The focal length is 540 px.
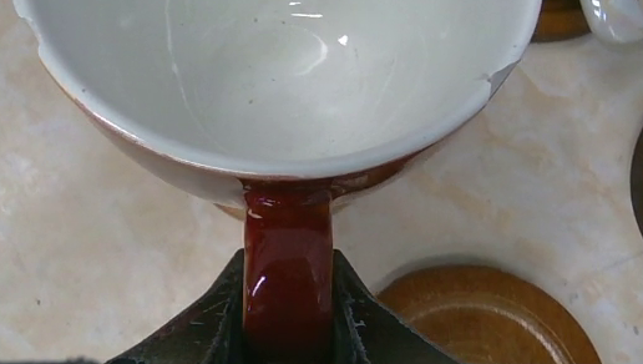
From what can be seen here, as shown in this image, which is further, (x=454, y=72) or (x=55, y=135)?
(x=55, y=135)

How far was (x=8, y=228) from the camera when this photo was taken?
0.228 metres

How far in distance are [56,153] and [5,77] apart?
43 millimetres

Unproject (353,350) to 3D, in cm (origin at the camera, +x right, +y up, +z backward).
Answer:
(0.5, -2.6, -8.3)

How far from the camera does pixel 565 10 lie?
226 millimetres

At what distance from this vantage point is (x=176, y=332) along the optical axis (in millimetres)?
86

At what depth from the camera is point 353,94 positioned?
0.520 ft

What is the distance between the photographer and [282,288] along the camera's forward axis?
0.100m

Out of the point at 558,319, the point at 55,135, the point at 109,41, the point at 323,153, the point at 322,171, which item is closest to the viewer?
the point at 322,171

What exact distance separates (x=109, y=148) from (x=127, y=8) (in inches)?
4.36

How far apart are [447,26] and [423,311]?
118mm

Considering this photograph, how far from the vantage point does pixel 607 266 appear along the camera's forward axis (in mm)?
224

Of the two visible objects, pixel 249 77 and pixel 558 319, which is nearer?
pixel 249 77

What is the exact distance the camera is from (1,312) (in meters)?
0.224

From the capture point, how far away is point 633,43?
0.607ft

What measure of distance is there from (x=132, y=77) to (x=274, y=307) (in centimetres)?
7.0

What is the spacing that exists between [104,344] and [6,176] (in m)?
0.085

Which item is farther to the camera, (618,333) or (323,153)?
(618,333)

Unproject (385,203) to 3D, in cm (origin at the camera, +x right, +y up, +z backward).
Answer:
(2.7, -0.9, -22.8)

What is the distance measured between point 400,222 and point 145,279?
0.110 m

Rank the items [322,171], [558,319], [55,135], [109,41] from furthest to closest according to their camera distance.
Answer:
[55,135], [558,319], [109,41], [322,171]

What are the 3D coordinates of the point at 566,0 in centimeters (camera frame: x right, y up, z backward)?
(10.2, 7.5, -22.6)

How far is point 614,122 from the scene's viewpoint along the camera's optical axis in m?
0.232
